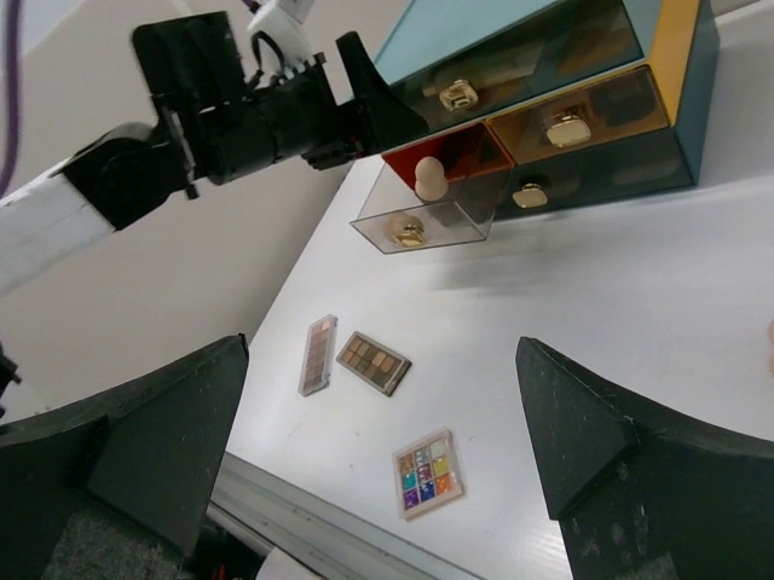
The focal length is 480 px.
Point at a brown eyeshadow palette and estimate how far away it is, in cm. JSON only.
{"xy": [371, 361], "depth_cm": 62.4}
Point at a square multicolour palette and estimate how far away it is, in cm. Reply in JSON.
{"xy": [428, 480], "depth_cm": 46.7}
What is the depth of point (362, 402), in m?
0.599
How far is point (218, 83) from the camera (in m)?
0.341
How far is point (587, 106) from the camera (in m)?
0.437
